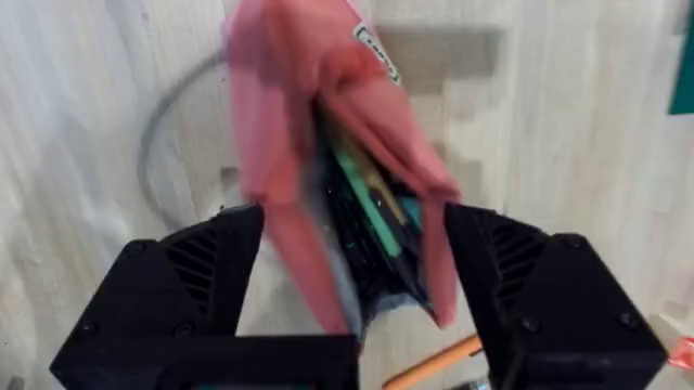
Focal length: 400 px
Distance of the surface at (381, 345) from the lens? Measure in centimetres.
33.7 centimetres
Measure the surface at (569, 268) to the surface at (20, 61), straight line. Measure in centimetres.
31.3 centimetres
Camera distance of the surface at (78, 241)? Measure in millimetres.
287 millimetres
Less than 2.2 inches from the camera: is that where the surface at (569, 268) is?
no
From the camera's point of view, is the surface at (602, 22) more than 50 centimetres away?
no
